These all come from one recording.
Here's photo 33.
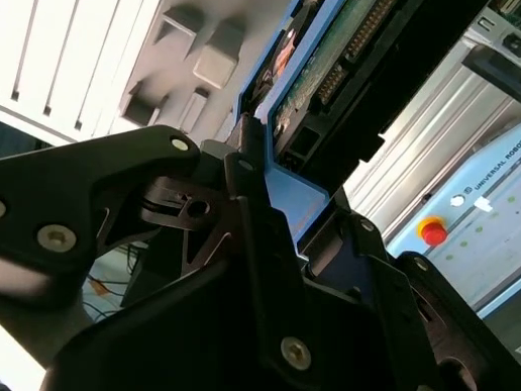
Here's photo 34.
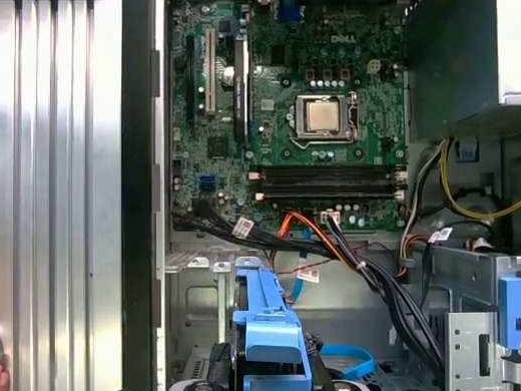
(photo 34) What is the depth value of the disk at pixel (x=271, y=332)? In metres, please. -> about 0.134 m
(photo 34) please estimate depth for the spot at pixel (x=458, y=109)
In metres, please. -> about 0.336 m
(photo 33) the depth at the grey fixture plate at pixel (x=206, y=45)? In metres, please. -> about 0.302 m
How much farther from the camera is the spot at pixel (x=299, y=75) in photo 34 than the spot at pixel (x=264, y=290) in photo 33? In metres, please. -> 0.344 m
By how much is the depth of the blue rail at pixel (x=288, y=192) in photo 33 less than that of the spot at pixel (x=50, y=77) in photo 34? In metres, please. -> 0.293 m
